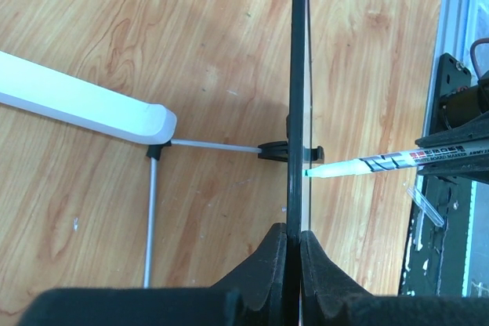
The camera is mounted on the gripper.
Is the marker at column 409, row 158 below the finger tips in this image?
no

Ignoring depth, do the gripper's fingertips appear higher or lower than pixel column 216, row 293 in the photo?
higher

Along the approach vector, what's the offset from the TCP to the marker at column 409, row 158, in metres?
0.059m

